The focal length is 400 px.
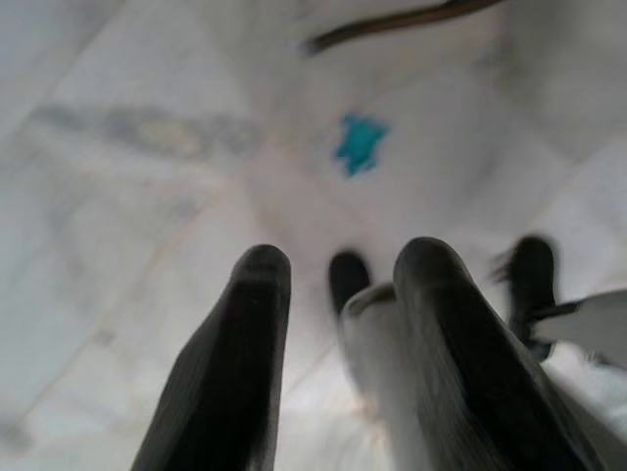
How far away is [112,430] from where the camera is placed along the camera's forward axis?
0.67 meters

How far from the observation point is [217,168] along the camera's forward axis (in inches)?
25.07

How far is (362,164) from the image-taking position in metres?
0.62

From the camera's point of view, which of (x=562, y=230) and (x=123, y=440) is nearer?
(x=562, y=230)

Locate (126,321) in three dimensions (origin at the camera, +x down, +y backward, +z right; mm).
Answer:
(142, -658, -306)

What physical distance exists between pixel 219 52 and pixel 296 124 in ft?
0.54

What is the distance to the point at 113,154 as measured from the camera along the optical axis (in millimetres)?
650

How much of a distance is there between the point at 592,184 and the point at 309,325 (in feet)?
1.58

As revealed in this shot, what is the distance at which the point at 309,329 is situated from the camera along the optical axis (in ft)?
2.09

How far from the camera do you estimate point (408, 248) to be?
0.10 m

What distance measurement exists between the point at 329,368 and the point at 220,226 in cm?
28.2

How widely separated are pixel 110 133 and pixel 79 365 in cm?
38.3

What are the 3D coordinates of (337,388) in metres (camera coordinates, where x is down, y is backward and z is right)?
(0.243, -0.639, 0.036)

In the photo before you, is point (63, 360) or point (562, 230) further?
point (63, 360)

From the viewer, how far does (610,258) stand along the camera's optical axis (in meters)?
0.61

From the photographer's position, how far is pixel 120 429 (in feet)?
2.19

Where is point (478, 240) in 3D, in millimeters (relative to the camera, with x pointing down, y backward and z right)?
(10, -615, 249)

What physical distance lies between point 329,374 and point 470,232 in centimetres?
31.1

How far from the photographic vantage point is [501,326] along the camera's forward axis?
0.07 m

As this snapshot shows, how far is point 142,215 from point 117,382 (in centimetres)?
27.8
